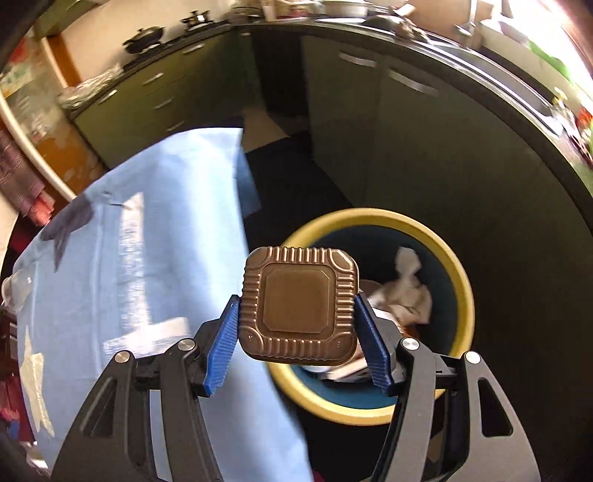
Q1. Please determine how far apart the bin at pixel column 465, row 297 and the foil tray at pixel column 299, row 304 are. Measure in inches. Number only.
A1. 8.0

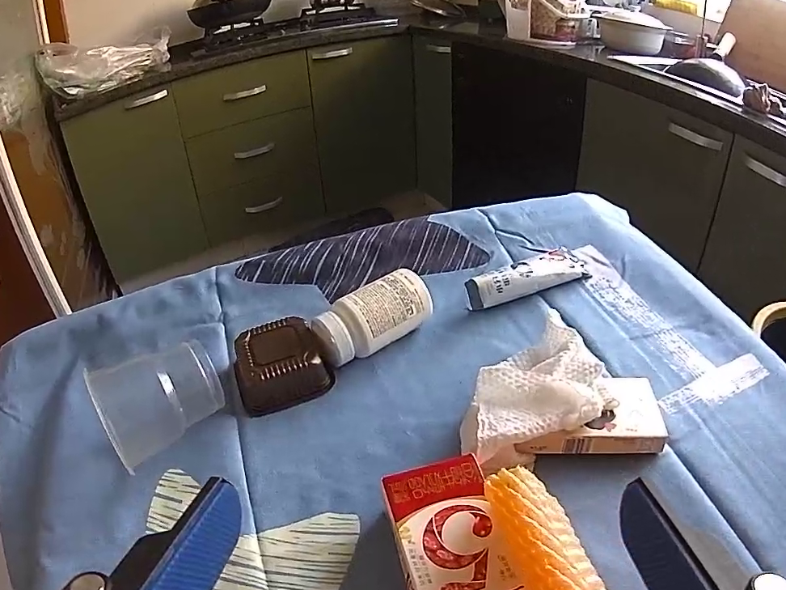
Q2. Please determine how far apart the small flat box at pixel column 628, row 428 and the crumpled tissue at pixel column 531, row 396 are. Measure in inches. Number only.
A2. 2.8

